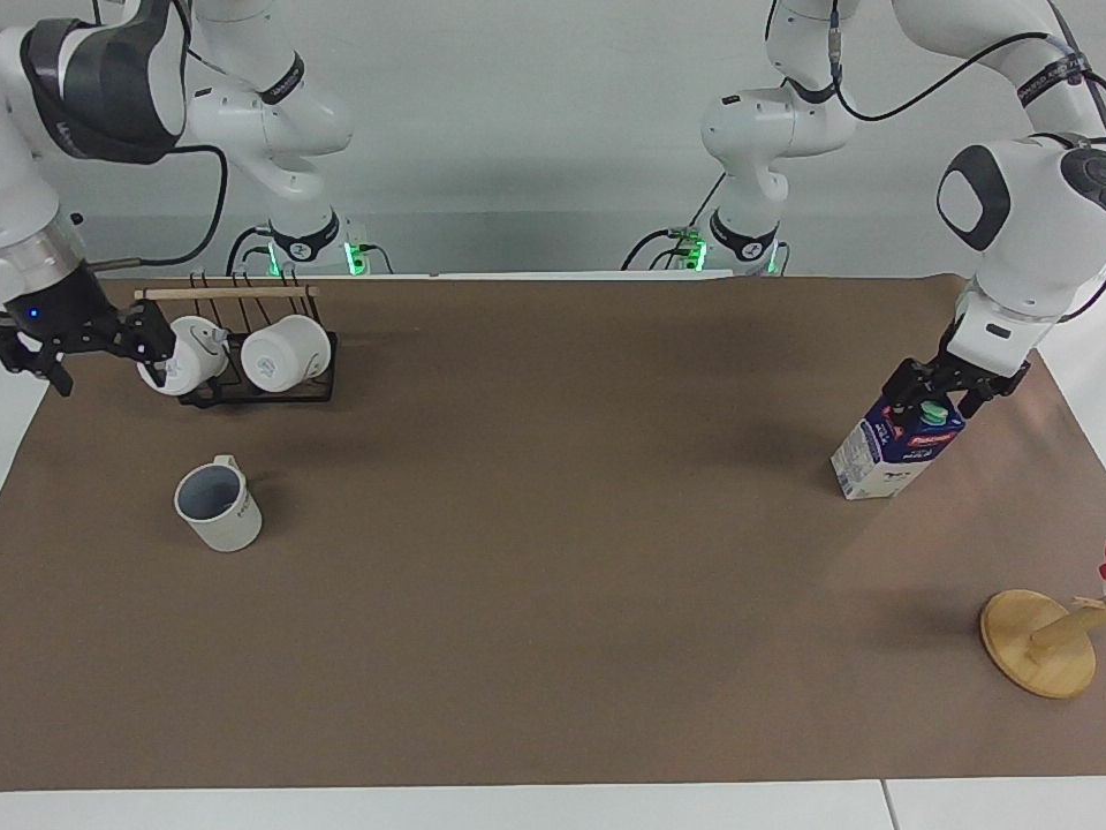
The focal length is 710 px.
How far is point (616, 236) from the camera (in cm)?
196.2
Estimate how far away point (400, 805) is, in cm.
77.0
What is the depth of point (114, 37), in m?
0.525
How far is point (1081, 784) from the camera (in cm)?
79.7
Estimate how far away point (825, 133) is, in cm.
112.1
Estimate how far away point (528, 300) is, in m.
1.219
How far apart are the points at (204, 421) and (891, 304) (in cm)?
114.1
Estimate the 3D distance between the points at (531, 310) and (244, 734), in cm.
75.0
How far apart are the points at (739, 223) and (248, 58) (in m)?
0.834
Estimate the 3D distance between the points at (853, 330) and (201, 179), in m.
1.545
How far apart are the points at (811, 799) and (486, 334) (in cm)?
78.1
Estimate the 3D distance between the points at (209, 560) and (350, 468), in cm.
21.8
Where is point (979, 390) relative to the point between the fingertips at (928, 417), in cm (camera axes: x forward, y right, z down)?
-6.2, 2.4, -3.2
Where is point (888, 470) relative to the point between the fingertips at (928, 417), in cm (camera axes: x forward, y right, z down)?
5.2, -2.1, 6.9
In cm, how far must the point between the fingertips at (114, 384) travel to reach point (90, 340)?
9.1
